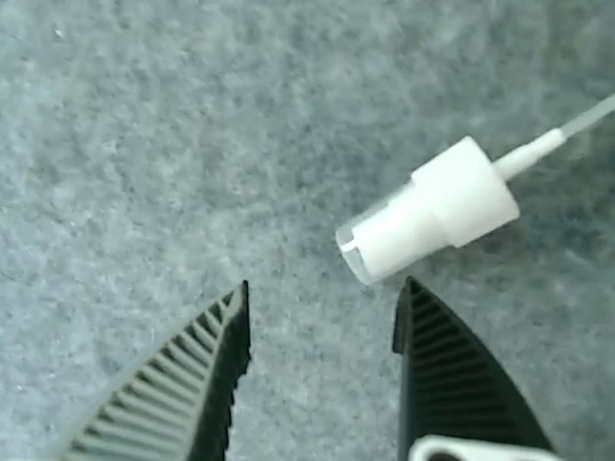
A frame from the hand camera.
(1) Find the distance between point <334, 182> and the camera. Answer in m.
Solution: The depth is 0.144 m.
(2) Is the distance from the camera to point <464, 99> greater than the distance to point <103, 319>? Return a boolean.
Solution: false
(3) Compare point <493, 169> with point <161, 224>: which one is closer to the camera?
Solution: Point <493, 169> is the nearer one.
